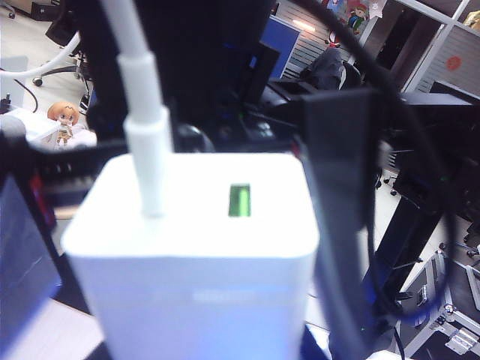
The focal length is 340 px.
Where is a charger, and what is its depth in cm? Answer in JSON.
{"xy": [191, 254], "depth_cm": 5.3}
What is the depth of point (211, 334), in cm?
6.6
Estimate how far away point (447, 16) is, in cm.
275.2
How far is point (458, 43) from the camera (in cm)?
277.1
